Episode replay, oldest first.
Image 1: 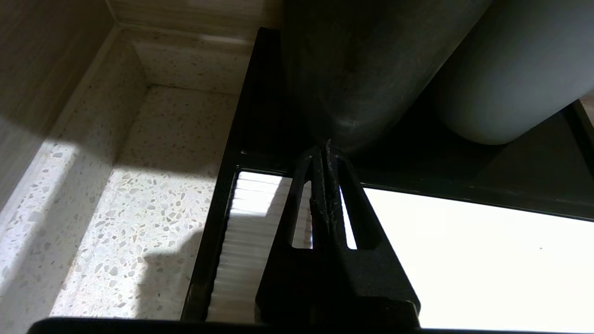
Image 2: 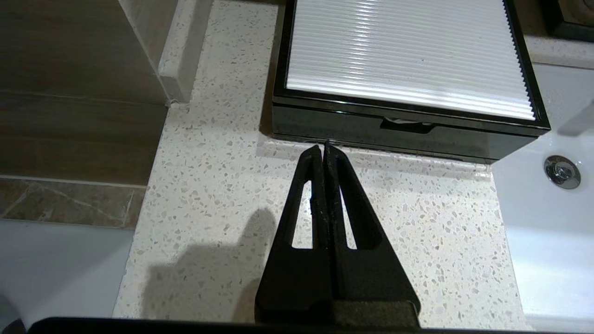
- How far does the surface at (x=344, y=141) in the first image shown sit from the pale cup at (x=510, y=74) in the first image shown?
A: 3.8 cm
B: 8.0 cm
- B
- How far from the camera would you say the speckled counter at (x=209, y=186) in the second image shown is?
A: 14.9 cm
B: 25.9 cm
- B
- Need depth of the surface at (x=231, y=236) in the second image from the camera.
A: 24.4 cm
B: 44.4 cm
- A
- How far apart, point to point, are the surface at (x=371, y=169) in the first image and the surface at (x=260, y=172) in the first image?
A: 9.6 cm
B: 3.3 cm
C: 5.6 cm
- C
